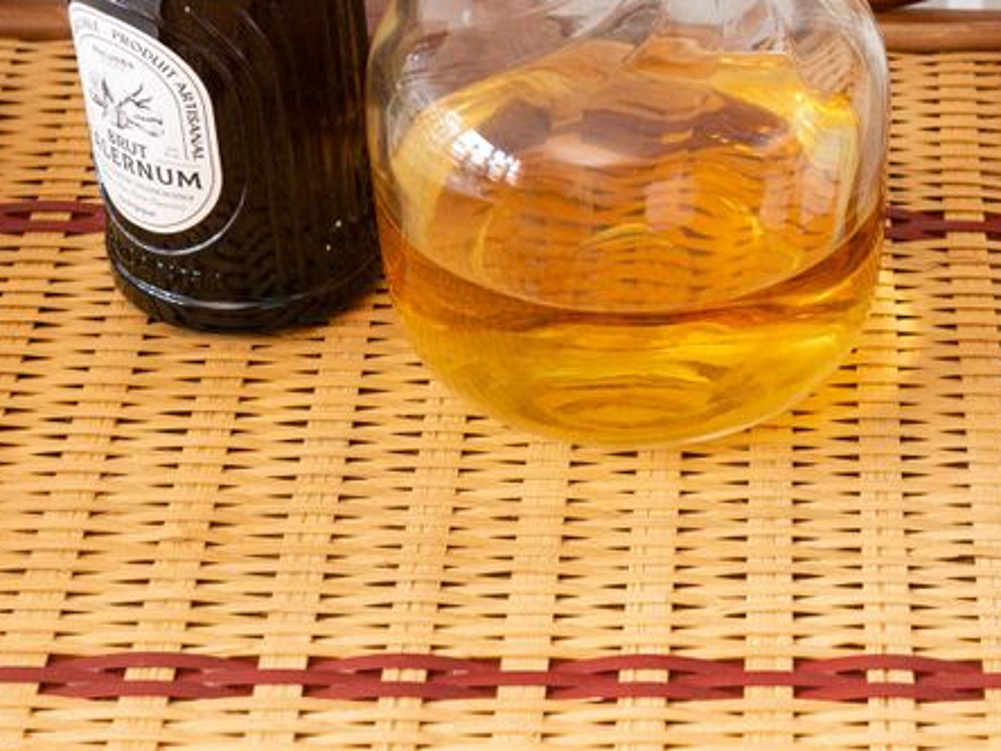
How far into the scene is the brown glass bottle @ (219,52), counting from the camera, in cm? Use a full sentence.
Answer: The camera depth at the brown glass bottle @ (219,52) is 97 cm.
Are the camera and the glass decanter separated by more than 150 cm? Return a boolean.
Answer: false
how far the brown glass bottle @ (219,52) from the white bottle label @ (147,125)
[cm] Use a full sentence.
Answer: A straight line from the brown glass bottle @ (219,52) to the white bottle label @ (147,125) would be 3 cm long.
Guess how far the spot at (319,630) is from the lens. [cm] Use a full sentence.
Answer: Measured from the camera, the spot at (319,630) is 97 cm away.
What's the straight distance from the glass decanter @ (625,84) over to the spot at (319,630), in cm? Use a full sentence.
Answer: A straight line from the glass decanter @ (625,84) to the spot at (319,630) would be 17 cm long.
what is distance of the white bottle label to the camera
[cm] Use a full sentence.
Answer: Measured from the camera, the white bottle label is 99 cm away.
How far away does the spot at (821,486) sit from the point where this was shot, in cm? Use a full sentence.
Answer: The spot at (821,486) lies at roughly 101 cm from the camera.
depth of the spot at (968,307)
[cm] Use a full sentence.
Answer: Measured from the camera, the spot at (968,307) is 107 cm away.
